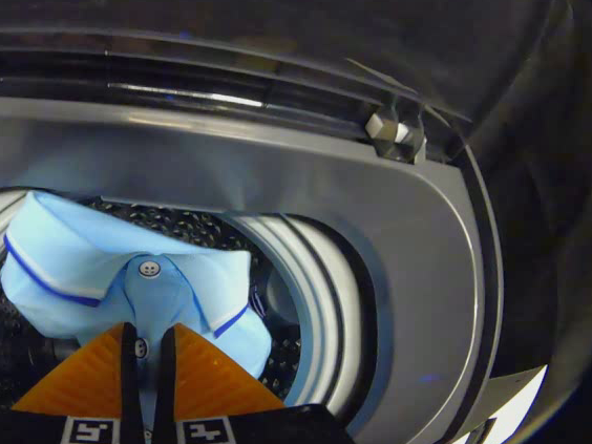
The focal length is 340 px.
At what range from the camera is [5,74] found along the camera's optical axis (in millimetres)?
103

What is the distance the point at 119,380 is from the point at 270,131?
0.133 meters

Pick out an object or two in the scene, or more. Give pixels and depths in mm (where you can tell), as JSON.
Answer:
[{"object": "hinge block", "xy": [394, 130], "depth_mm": 186}, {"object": "light blue polo shirt", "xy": [92, 263]}, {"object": "perforated drum", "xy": [0, 337]}]

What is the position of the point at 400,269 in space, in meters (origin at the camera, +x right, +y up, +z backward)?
(0.071, -0.035, -0.217)

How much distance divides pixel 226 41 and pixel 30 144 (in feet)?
0.351

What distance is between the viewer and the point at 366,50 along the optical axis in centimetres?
15.3

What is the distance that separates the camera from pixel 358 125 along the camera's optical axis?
0.629ft

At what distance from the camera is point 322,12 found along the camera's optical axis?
128 millimetres

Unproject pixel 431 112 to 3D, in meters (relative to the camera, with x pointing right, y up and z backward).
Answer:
(0.093, 0.072, -0.198)

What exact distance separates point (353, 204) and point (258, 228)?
0.064 meters

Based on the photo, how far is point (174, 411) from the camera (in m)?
0.079

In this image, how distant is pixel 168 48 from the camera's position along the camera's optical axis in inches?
4.90

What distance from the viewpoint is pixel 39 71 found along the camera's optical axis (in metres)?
0.111

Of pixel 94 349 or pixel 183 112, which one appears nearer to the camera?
pixel 94 349

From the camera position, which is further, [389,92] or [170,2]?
[389,92]

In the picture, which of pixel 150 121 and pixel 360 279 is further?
pixel 360 279

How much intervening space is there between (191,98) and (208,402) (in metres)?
0.146

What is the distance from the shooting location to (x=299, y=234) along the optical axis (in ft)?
0.771
